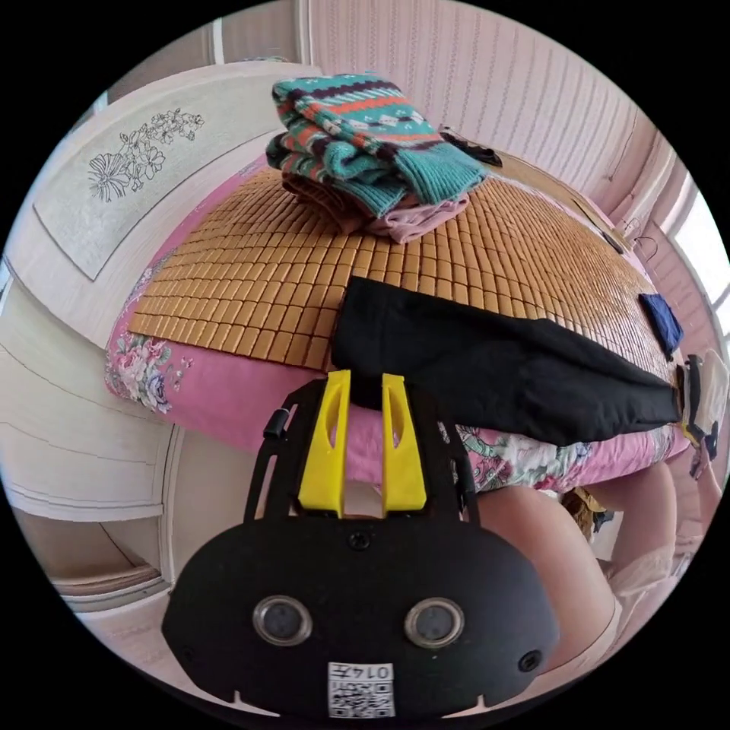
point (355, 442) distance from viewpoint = 24.6 cm
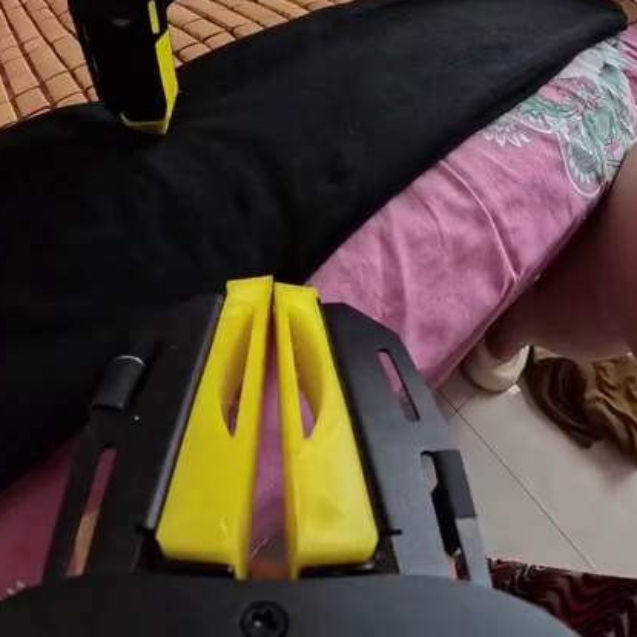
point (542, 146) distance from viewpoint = 27.1 cm
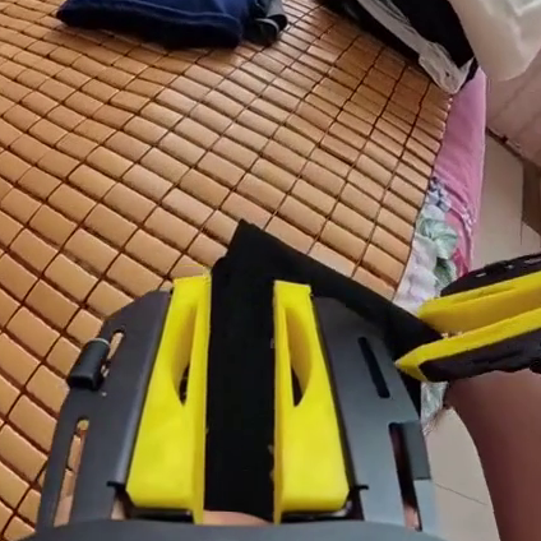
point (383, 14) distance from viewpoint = 46.9 cm
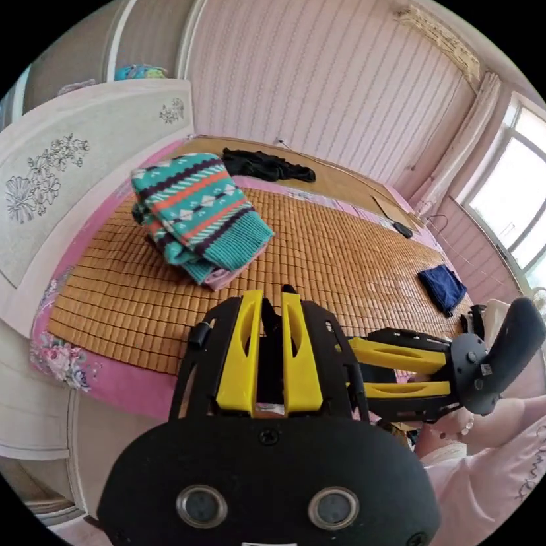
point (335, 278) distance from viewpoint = 70.2 cm
